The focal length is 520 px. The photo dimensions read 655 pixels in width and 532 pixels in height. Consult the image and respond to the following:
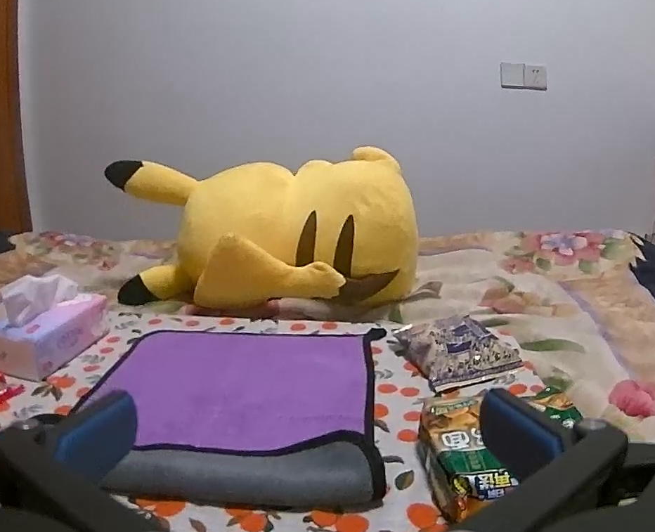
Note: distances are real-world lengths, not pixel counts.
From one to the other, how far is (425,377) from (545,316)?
1.028 feet

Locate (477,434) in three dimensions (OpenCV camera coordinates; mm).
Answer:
(118, 132, 382)

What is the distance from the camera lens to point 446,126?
5.830ft

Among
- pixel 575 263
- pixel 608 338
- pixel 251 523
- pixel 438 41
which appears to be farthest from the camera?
pixel 438 41

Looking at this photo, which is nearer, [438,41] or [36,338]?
[36,338]

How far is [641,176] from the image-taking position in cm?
172.9

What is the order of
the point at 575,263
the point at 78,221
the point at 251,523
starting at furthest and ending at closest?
the point at 78,221 > the point at 575,263 > the point at 251,523

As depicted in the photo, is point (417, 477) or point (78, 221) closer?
point (417, 477)

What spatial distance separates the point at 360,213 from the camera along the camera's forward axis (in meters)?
0.772

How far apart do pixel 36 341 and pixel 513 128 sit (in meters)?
1.686

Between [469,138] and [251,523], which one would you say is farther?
[469,138]

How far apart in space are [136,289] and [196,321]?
0.635ft

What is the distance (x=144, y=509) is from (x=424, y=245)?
852 millimetres

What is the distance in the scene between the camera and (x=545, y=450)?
0.093 m

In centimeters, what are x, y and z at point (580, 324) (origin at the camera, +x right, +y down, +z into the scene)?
(37.7, 8.6, 70.9)

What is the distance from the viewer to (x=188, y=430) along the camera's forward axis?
1.486 ft

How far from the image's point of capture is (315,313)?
31.98 inches

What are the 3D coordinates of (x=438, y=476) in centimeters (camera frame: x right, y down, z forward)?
(8.5, 16.1, 37.0)

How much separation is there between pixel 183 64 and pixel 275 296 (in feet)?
4.559

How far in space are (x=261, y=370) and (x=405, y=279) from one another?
0.318 meters

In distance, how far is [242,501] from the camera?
1.183 ft

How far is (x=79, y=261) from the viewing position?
1.030 m

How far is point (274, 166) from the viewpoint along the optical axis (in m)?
0.854
